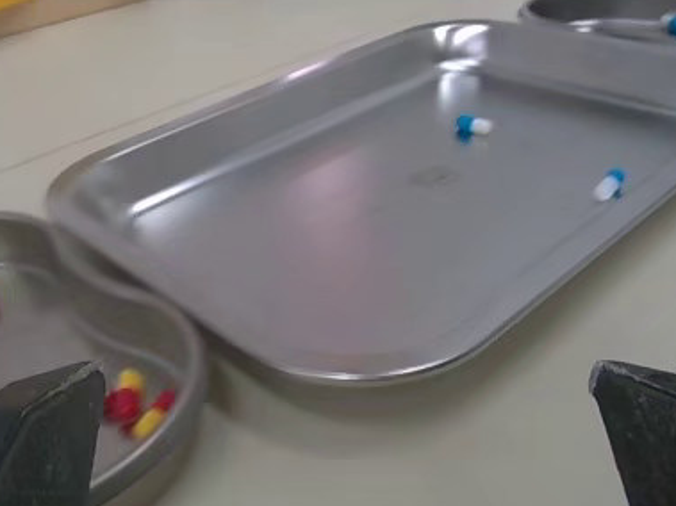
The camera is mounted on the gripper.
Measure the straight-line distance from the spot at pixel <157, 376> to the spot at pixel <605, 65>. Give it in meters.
I'd say 0.303 meters.
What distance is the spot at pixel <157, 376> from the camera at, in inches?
Approximately 8.1 inches.
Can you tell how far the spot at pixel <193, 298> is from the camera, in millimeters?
205 millimeters.
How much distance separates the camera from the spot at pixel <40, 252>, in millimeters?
Roughly 264 millimeters.
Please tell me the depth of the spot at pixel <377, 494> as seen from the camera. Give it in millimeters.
The camera is 171 millimeters from the spot at pixel <377, 494>.
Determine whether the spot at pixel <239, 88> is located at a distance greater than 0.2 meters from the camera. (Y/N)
Y
